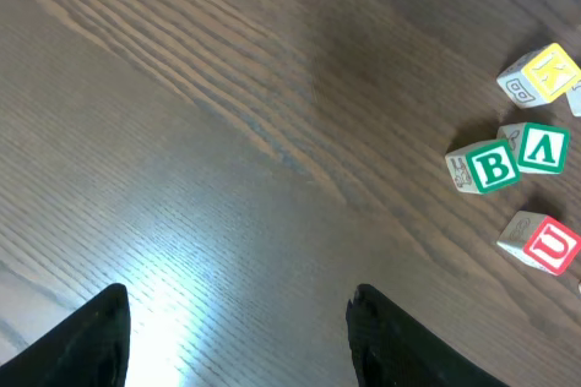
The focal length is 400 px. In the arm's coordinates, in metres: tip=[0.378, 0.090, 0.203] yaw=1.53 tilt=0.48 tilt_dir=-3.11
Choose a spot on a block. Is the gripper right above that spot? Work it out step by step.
Block: at (539, 240)
Where the gripper would land: (244, 217)
Offset right in the picture ≈ 0.200 m
Offset up in the picture ≈ -0.010 m
Picture right, in the arm's axes = (cos(yaw), sin(yaw)) = (cos(1.53), sin(1.53)) = (0.041, 0.999)
Picture up, in the arm's axes = (-sin(yaw), cos(yaw)) = (-0.999, 0.041)
Move = offset right × picture right + offset up × picture up = 0.200 × (0.041, 0.999) + (-0.010) × (-0.999, 0.041) = (0.018, 0.199) m
Goal = tip + move = (0.378, 0.090) + (0.018, 0.199) = (0.396, 0.289) m
Distance to move = √(0.018² + 0.199²) = 0.200 m
Lined up (within 0.02 m)? 0.200 ≥ 0.02, so no
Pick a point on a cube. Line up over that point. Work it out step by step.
Cube: at (544, 74)
Where the gripper would land: (244, 217)
Offset right in the picture ≈ 0.202 m
Offset up in the picture ≈ 0.102 m
Picture right, in the arm's axes = (cos(yaw), sin(yaw)) = (cos(1.53), sin(1.53)) = (0.041, 0.999)
Picture up, in the arm's axes = (-sin(yaw), cos(yaw)) = (-0.999, 0.041)
Move = offset right × picture right + offset up × picture up = 0.202 × (0.041, 0.999) + 0.102 × (-0.999, 0.041) = (-0.094, 0.206) m
Goal = tip + move = (0.378, 0.090) + (-0.094, 0.206) = (0.284, 0.296) m
Distance to move = √((-0.094)² + 0.206²) = 0.226 m
Lined up before the move (within 0.02 m)? 0.226 ≥ 0.02, so no
